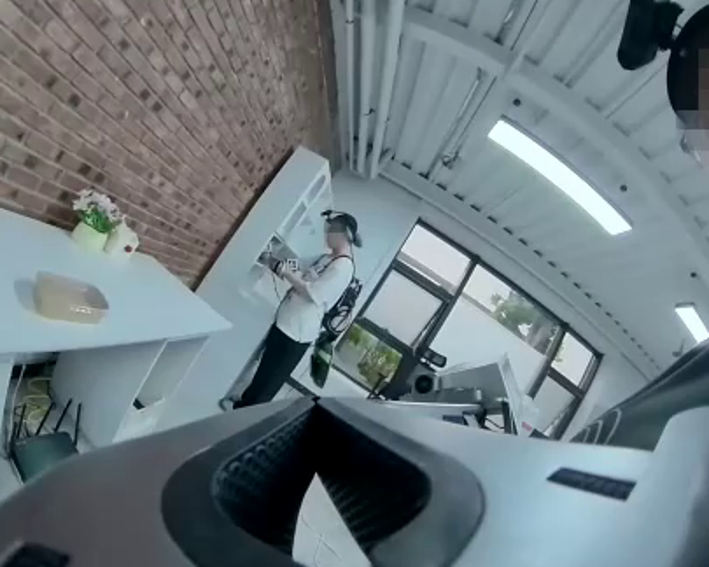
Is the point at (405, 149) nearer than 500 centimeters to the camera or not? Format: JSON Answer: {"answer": true}
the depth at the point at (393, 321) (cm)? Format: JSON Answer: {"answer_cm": 314.1}
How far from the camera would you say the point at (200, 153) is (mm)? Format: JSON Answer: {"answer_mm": 1038}
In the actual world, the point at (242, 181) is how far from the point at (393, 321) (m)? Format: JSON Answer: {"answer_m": 2.296}
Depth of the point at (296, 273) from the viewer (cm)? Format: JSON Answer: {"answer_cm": 162.6}
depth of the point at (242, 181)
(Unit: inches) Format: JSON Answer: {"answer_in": 58.4}
